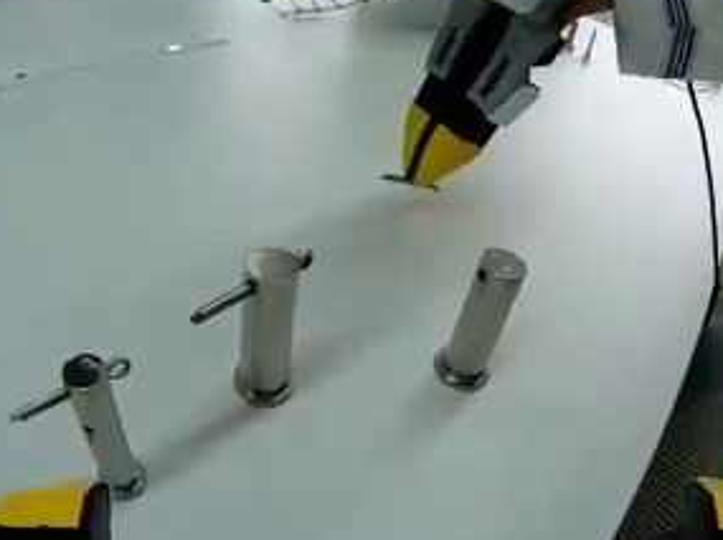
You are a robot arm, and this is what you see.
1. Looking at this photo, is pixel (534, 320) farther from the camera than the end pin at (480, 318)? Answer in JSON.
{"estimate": true}
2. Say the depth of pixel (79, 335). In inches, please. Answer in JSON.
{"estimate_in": 8.6}
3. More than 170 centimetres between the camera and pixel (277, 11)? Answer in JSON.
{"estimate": false}
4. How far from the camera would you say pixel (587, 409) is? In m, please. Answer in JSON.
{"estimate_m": 0.237}
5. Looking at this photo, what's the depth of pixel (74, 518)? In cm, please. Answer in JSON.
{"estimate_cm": 8.3}
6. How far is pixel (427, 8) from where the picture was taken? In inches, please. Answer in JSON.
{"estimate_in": 31.5}
